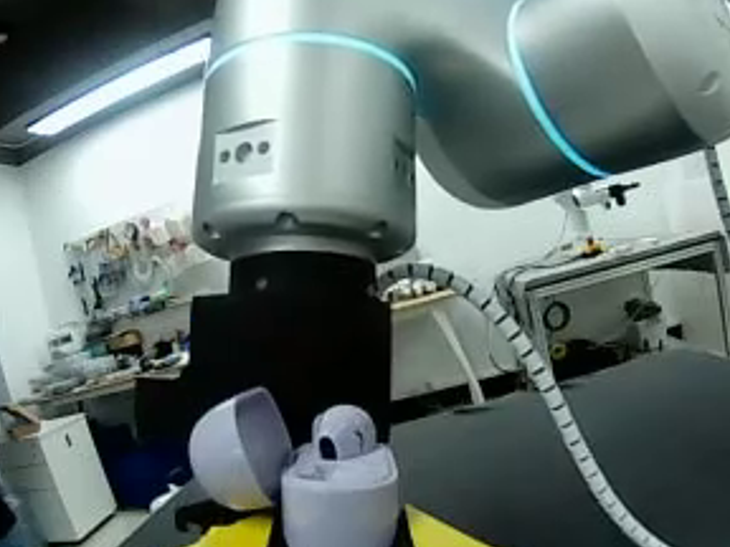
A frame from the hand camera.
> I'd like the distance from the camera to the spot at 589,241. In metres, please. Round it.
2.5 m
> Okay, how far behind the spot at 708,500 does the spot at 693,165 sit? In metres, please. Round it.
2.2 m
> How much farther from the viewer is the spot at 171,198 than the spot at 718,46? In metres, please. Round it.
3.1 m
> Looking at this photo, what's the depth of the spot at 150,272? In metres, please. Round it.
3.3 m
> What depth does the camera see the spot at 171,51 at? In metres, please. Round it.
2.7 m
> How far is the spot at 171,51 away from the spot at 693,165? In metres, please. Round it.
3.0 m
